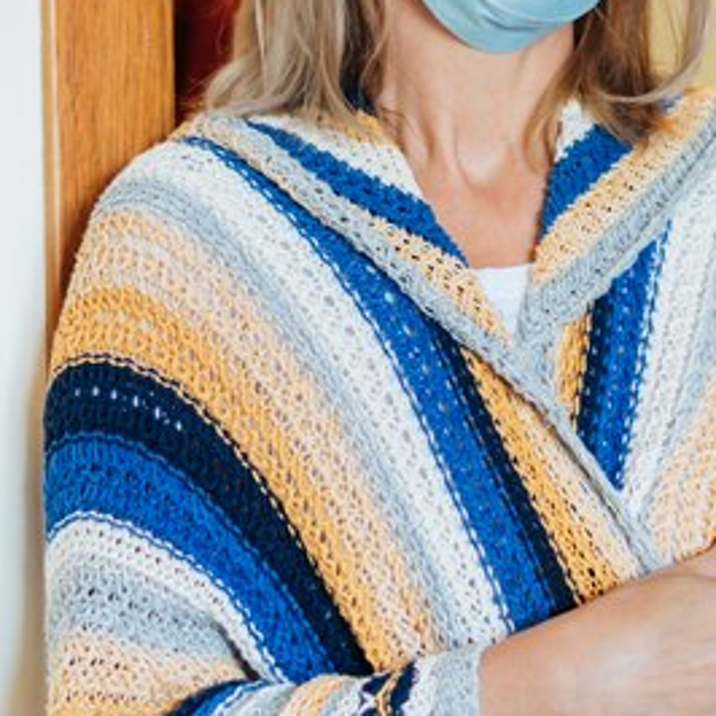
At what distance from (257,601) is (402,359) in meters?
0.15

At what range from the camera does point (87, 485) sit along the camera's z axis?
3.57ft

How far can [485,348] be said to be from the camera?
113 centimetres

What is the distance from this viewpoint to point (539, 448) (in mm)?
1123

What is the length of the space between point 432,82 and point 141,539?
37 centimetres

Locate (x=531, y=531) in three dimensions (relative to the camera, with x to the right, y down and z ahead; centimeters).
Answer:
(9, 9, 111)

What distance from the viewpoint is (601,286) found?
117cm

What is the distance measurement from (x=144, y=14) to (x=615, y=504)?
398mm

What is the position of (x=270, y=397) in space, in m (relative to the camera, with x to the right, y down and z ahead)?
(-0.05, 0.02, 1.12)

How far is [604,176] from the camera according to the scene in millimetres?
1240

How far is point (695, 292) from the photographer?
119 centimetres

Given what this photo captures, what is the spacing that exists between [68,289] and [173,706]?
0.25 m

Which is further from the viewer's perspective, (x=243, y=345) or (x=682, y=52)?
(x=682, y=52)

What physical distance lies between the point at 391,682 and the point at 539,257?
0.29 metres

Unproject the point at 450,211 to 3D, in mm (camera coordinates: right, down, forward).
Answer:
(56, -88, 1250)

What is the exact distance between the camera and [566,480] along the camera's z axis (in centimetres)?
112

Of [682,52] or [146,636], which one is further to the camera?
[682,52]

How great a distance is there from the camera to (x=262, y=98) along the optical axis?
4.20ft

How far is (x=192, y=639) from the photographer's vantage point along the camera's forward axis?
108cm

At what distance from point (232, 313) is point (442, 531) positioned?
0.17 metres
